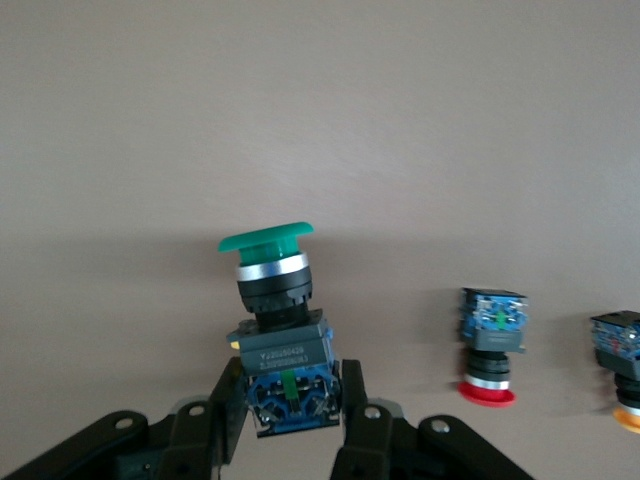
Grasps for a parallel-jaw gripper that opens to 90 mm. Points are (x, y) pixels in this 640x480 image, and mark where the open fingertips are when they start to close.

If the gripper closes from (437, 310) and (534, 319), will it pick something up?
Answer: Yes

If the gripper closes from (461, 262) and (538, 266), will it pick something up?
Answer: No

